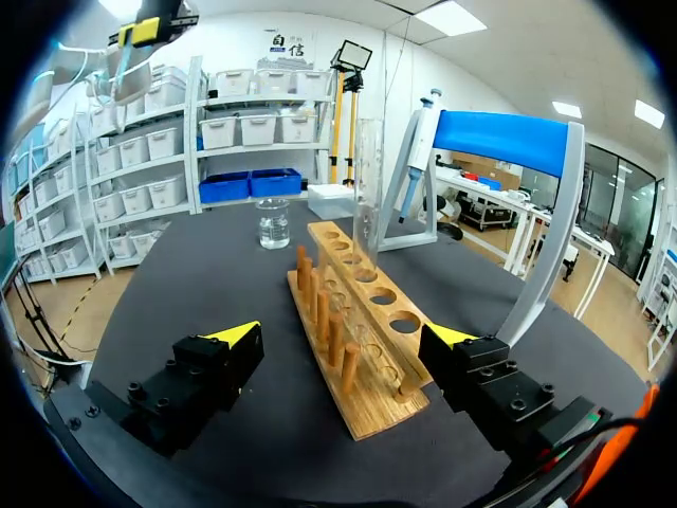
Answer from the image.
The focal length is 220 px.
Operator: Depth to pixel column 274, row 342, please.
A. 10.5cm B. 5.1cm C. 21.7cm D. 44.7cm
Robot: C. 21.7cm
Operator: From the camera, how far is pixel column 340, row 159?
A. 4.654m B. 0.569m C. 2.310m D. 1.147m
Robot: C. 2.310m
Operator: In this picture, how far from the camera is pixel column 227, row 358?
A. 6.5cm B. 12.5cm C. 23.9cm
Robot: A. 6.5cm
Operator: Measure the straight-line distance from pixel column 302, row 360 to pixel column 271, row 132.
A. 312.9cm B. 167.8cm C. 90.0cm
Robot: B. 167.8cm
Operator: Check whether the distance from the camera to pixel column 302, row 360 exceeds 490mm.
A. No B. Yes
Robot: A. No
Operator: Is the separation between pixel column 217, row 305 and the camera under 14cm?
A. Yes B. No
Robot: B. No
